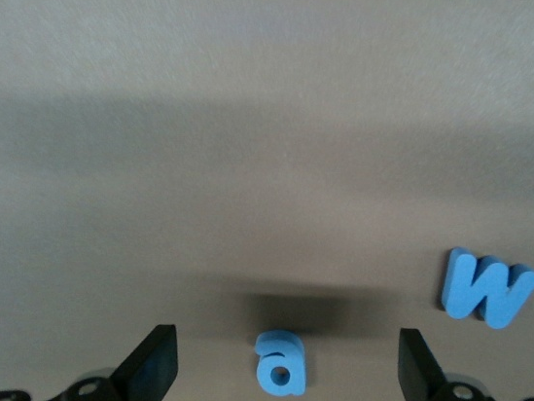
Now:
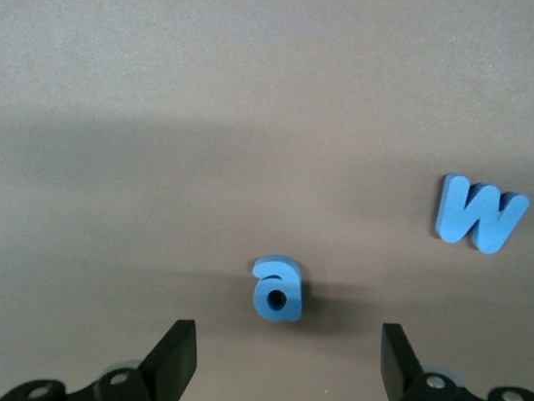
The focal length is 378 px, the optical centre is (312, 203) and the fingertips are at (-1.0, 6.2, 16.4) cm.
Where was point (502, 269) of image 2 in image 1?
[511, 343]
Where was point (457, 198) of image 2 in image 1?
[464, 275]
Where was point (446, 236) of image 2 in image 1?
[453, 311]
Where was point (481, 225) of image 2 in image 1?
[489, 301]
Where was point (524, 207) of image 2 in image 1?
out of view
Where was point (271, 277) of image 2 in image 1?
[274, 354]
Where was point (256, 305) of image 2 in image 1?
[259, 380]
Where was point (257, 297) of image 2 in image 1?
[260, 373]
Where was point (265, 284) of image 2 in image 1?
[268, 361]
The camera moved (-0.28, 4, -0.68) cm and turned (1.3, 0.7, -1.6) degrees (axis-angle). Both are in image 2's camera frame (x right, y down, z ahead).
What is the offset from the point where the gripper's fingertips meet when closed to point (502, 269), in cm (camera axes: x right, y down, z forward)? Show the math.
Same point in image 1: (511, 343)
Lens distortion: small
With the camera's turn undone = (511, 343) rotated by (-1.3, -0.7, 1.6) degrees = (503, 357)
Disparity in y = 357 - 269 = 88 px
Pixels from centre = 357 - 203 = 154 px
Depth = (focal length * move down - pixels from centre * move ahead) / disparity = (378 * 4 - 154 * (-0.68)) / 88 = (1512 - (-104.72)) / 88 = 1616.72 / 88 = 18.4 cm
Right of the camera = (x - centre x) * depth / focal length = (502 - 312) * 18.4 / 378 = 9.2 cm
Down from the camera = (y - centre y) * depth / focal length = (269 - 203) * 18.4 / 378 = 3.2 cm
Offset = (right, down, depth) - fingertips = (9.2, 3.2, 18.4) - (-1.0, 6.2, 16.4) = (10.2, -3.0, 2.0) cm
Between the fingers? no
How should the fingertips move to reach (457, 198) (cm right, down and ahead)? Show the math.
Same point in image 1: (464, 275)
Lens distortion: small
With the camera's turn undone = (464, 275) rotated by (-1.3, -0.7, 1.6) degrees = (457, 288)
Disparity in y = 288 - 198 = 90 px
Pixels from centre = 288 - 203 = 85 px
Depth = (focal length * move down - pixels from centre * move ahead) / disparity = (378 * 4 - 85 * (-0.68)) / 90 = (1512 - (-57.8)) / 90 = 1569.8 / 90 = 17.4 cm
Right of the camera = (x - centre x) * depth / focal length = (457 - 312) * 17.4 / 378 = 6.7 cm
Down from the camera = (y - centre y) * depth / focal length = (198 - 203) * 17.4 / 378 = -0.2 cm
Offset = (right, down, depth) - fingertips = (6.7, -0.2, 17.4) - (-1.0, 6.2, 16.4) = (7.7, -6.4, 1.0) cm
Between the fingers? no
